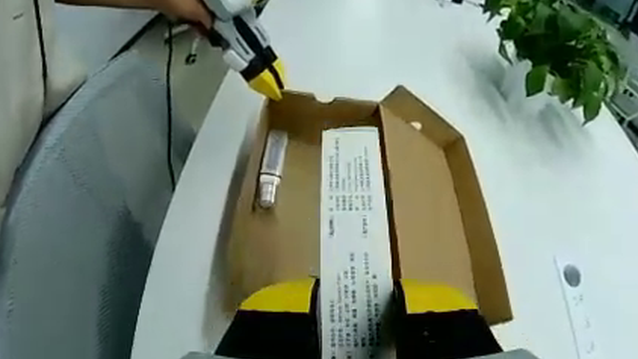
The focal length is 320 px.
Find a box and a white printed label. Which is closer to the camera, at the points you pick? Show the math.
Box: at (442, 237), depth ≈ 36.3 cm
White printed label: at (354, 235), depth ≈ 11.8 cm
Depths: 11.8 < 36.3
Closer to the camera: white printed label
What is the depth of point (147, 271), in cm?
33.1
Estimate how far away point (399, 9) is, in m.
0.978
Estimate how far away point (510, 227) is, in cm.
44.4
